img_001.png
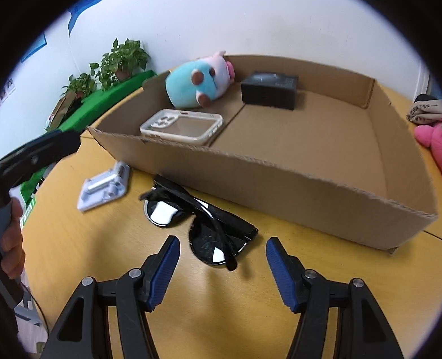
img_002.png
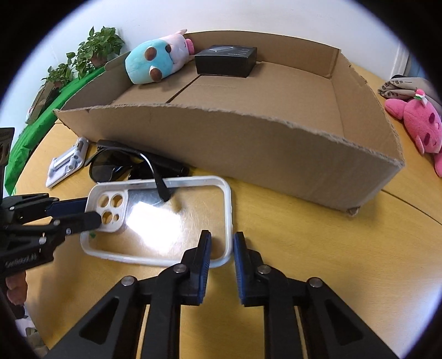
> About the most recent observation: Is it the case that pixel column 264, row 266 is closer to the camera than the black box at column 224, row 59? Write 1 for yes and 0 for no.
1
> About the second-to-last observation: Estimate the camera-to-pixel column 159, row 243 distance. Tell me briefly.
Maybe 6.6 inches.
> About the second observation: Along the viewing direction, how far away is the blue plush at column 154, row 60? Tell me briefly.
About 8.6 inches from the camera.
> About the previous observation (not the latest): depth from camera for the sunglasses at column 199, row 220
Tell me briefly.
About 6.7 inches from the camera.
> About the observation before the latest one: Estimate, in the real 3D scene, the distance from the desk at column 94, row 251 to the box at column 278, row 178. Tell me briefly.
Roughly 9.2 inches.
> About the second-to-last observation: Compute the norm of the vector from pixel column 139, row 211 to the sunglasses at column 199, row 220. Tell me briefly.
About 3.4 inches.
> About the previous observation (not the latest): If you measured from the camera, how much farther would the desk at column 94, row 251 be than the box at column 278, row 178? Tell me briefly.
I'd say 2.5 inches.
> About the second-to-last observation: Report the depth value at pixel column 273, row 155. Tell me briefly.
About 8.5 inches.
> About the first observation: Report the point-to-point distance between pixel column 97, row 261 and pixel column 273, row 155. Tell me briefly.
I'd say 10.4 inches.
